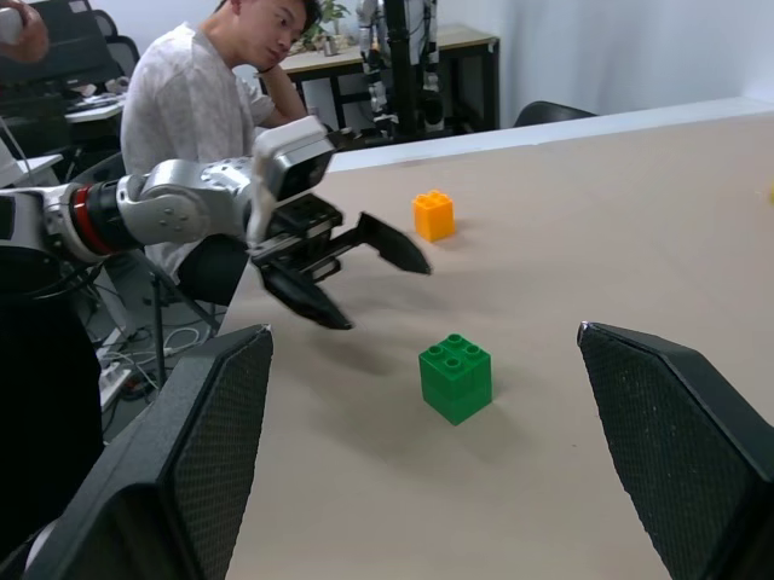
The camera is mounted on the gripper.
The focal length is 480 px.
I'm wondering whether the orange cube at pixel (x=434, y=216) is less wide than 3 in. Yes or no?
yes
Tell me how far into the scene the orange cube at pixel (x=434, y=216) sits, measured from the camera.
It's roughly 0.469 m from the lens.
